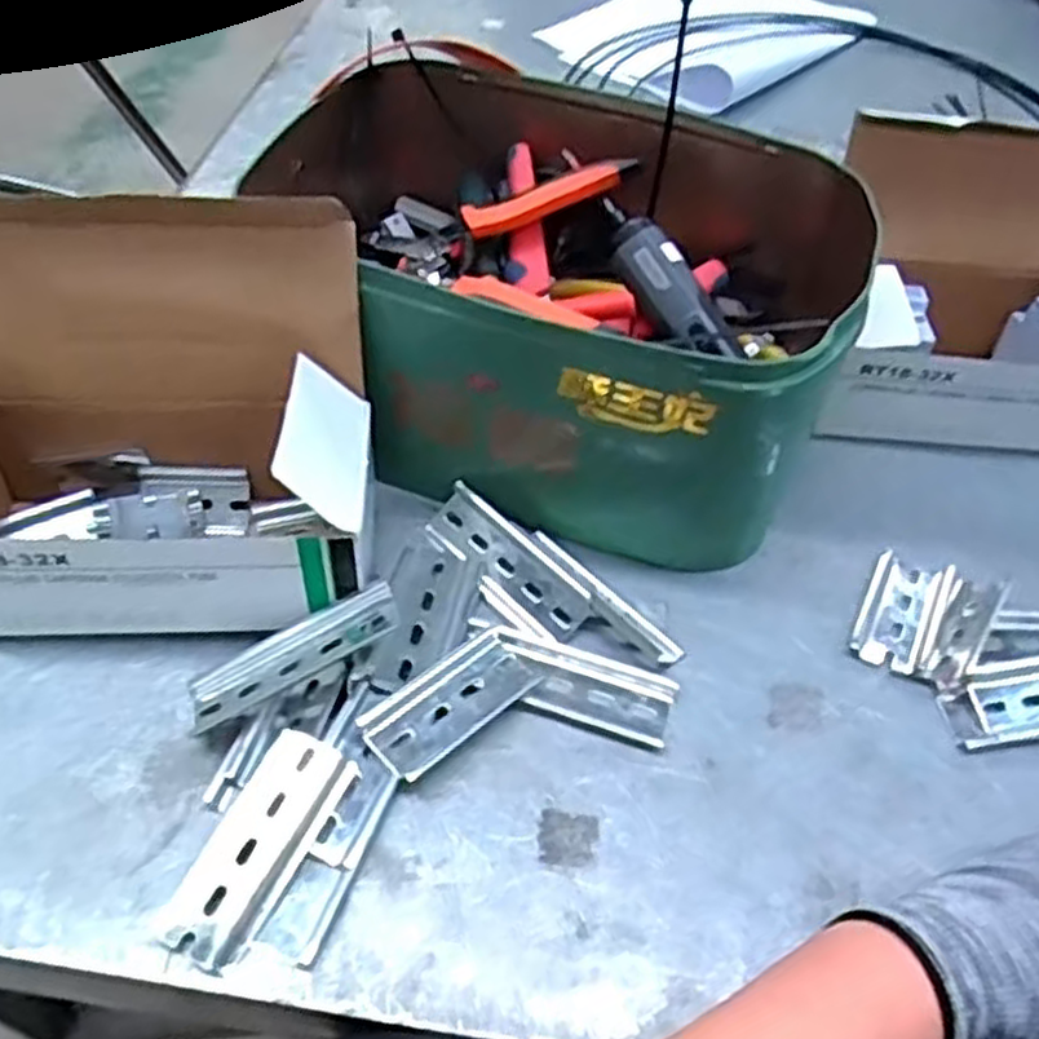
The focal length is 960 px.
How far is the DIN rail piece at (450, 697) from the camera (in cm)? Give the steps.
Opposite edges: (375, 757), (514, 654)
Physical size ~ 7.8 cm
Size in the image = sqrt((514 - 375)**2 + (757 - 654)**2) = 173 px
Depth = focal length * physical size / size in the image = 960 * 7.8 / 173 = 43.3 cm
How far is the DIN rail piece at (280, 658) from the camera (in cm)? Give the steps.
Opposite edges: (193, 715), (393, 597)
Physical size ~ 10.4 cm
Size in the image = sqrt((393 - 193)**2 + (715 - 597)**2) = 232 px
Depth = focal length * physical size / size in the image = 960 * 10.4 / 232 = 43.0 cm
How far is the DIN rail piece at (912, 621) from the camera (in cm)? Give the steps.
Opposite edges: (950, 565), (909, 676)
Physical size ~ 6.0 cm
Size in the image = sqrt((950 - 909)**2 + (676 - 565)**2) = 118 px
Depth = focal length * physical size / size in the image = 960 * 6.0 / 118 = 48.8 cm
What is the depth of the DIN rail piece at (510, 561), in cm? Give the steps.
Opposite edges: (445, 501), (584, 623)
Physical size ~ 9.2 cm
Size in the image = sqrt((584 - 445)**2 + (623 - 501)**2) = 185 px
Depth = focal length * physical size / size in the image = 960 * 9.2 / 185 = 47.7 cm
